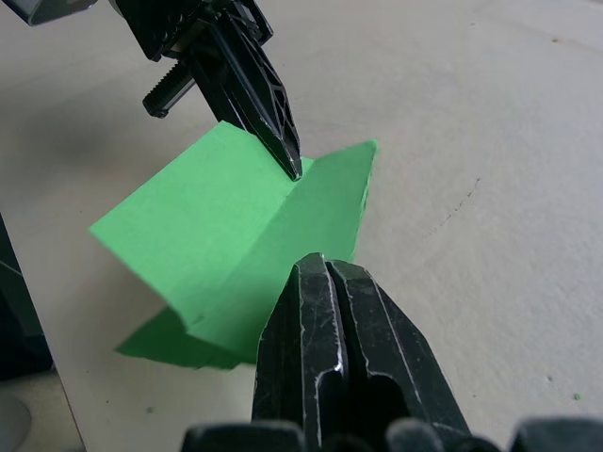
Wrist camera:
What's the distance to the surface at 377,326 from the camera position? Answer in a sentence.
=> From where the picture was taken, the surface at 377,326 is about 6.6 centimetres away.
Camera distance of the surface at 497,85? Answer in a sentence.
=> The depth of the surface at 497,85 is 21.5 centimetres.
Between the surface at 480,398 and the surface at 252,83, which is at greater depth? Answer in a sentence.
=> Checking the surface at 480,398 against the surface at 252,83, the farther from the camera turns out to be the surface at 252,83.
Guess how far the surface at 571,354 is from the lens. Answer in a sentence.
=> The camera depth at the surface at 571,354 is 12.7 centimetres.
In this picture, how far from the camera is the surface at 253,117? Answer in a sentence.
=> Seen from the camera, the surface at 253,117 lies at a depth of 15.3 centimetres.
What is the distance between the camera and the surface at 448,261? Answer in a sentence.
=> Judging by eye, the surface at 448,261 is 15.4 centimetres from the camera.
